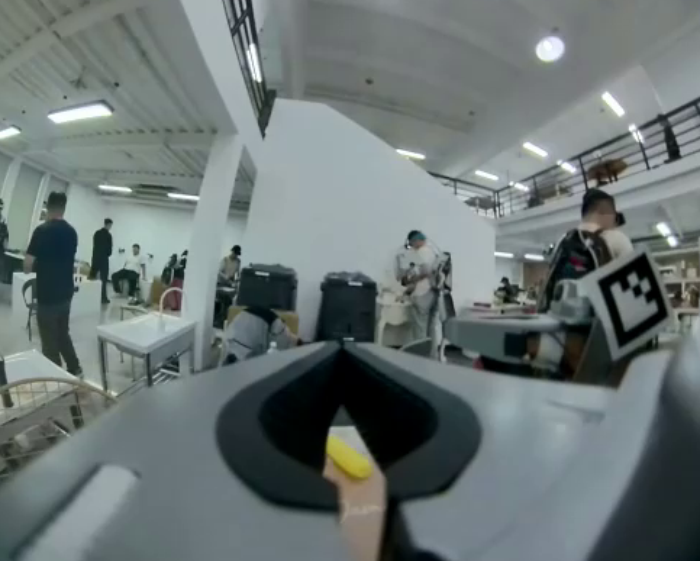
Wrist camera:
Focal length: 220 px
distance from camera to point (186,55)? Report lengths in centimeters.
67 cm.
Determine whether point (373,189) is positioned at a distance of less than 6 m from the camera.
Yes.
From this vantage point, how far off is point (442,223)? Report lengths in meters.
3.19 m.
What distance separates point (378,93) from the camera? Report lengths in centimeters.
446 cm.
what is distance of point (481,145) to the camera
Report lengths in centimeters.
588 cm.
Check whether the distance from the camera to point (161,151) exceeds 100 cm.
Yes.
